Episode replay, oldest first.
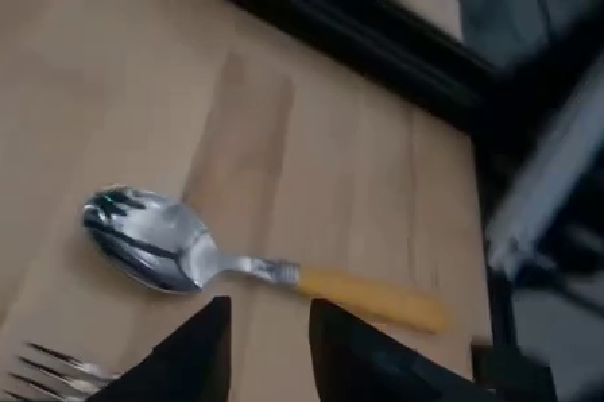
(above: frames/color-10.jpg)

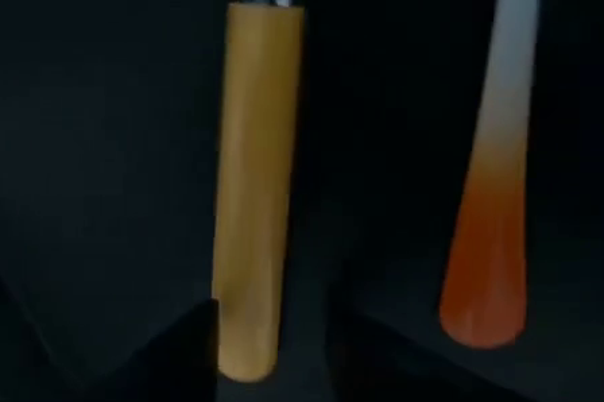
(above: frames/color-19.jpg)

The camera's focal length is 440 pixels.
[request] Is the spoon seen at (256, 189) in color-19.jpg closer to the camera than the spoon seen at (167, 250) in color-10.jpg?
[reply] Yes.
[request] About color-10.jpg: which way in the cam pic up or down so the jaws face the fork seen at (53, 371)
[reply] down
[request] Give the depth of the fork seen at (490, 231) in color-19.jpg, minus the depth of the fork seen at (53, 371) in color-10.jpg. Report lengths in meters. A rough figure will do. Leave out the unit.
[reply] -0.06
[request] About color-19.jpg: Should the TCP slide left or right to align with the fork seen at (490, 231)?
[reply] right
